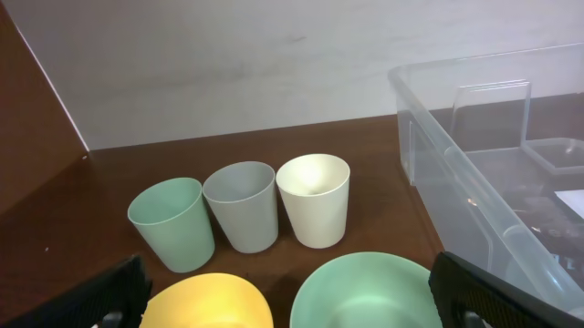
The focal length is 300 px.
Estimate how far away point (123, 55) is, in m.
0.582
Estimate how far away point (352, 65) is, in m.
0.565
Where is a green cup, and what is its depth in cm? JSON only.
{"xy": [187, 240], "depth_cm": 29.6}
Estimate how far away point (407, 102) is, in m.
0.301
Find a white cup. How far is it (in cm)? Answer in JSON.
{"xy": [313, 176], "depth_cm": 34.7}
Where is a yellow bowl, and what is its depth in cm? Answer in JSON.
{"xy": [213, 301], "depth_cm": 26.0}
